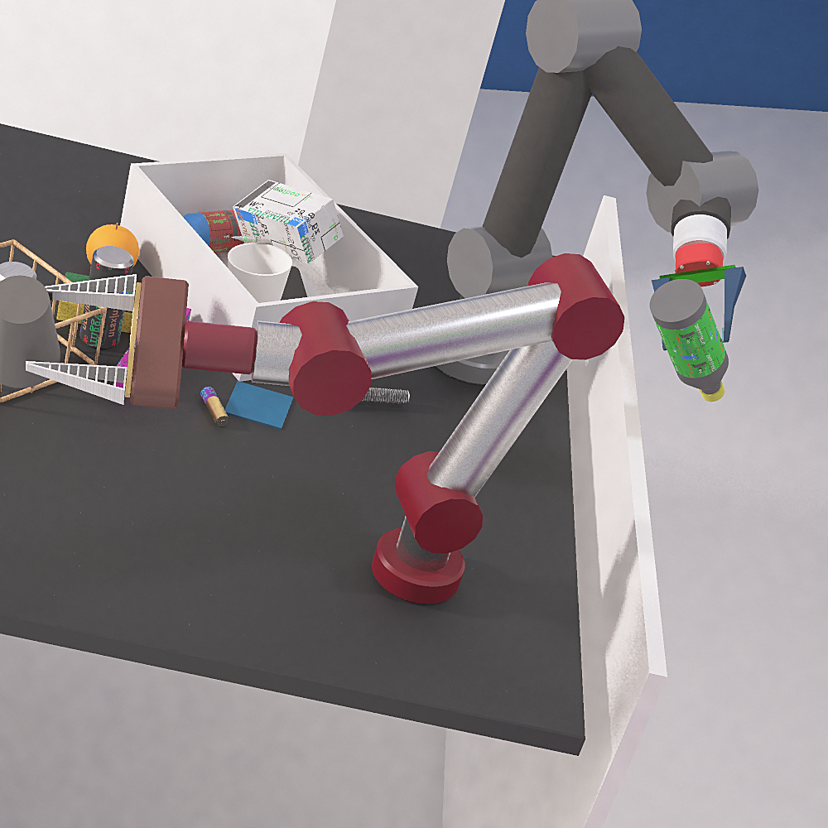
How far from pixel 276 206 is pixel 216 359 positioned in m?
0.751

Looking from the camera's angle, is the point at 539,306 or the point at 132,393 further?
the point at 539,306

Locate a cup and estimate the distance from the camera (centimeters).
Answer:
[261,270], 259.1 centimeters

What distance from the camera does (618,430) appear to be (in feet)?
7.895

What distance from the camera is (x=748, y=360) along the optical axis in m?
4.669

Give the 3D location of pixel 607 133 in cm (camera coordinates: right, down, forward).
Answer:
(59.6, -86.5, 563.2)

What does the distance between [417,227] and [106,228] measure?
1.887 feet

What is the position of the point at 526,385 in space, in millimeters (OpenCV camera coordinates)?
(125, -32, 2028)

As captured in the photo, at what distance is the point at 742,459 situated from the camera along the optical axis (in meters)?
4.274

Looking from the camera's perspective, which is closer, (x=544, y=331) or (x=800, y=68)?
(x=544, y=331)

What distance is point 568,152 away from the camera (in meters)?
2.420

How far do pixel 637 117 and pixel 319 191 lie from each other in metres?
0.554

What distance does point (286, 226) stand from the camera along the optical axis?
8.289 feet

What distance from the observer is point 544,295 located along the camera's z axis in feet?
6.468

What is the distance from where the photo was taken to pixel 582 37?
7.455 ft

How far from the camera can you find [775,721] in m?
3.522

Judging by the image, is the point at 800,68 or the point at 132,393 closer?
the point at 132,393

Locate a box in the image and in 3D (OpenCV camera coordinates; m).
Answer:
(290, 219), at (-0.171, -0.269, 2.528)

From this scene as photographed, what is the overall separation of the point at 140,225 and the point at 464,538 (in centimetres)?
79.3
